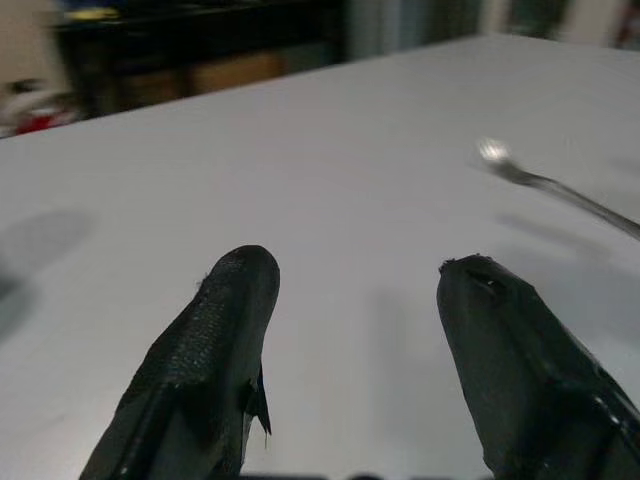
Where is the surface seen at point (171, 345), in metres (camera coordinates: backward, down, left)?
(-0.064, 0.017, 0.024)

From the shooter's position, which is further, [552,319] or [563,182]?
[563,182]

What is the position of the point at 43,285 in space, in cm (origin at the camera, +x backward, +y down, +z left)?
(-29.1, 3.4, 20.1)

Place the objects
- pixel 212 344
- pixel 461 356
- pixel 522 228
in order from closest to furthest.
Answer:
pixel 212 344
pixel 461 356
pixel 522 228

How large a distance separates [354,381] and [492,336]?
12.5cm

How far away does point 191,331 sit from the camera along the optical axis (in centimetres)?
6.6

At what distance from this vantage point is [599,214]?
31.3 cm

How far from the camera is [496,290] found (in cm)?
7.9

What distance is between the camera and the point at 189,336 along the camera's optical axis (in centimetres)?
6.5

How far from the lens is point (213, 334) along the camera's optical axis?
0.066 meters

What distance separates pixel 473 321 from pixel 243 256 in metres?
0.051

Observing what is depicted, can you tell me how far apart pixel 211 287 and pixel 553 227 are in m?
0.303

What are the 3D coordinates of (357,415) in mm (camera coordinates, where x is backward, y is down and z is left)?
(-173, 76, -15)

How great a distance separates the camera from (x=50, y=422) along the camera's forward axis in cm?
20.2

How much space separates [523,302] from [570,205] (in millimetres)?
306

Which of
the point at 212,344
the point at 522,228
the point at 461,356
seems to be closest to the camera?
the point at 212,344

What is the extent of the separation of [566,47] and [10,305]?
110.5cm

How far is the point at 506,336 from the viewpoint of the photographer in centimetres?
7.0

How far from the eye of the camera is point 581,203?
0.325m

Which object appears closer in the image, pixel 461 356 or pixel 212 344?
pixel 212 344

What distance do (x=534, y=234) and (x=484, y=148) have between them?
12.3cm

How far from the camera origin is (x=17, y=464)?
0.186 metres

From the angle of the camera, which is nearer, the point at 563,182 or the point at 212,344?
the point at 212,344
